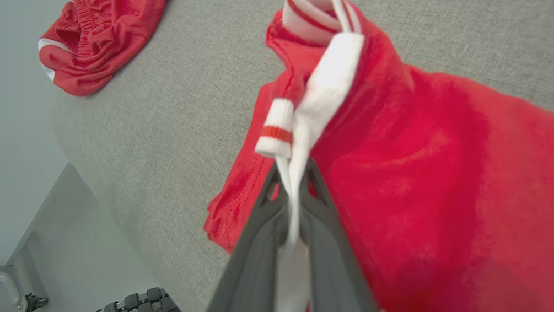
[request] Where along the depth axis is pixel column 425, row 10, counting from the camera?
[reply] 150 mm
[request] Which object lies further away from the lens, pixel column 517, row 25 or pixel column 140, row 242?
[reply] pixel column 140, row 242
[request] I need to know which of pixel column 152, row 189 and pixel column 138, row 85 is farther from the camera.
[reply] pixel column 138, row 85
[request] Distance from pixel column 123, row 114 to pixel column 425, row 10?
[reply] 267 mm
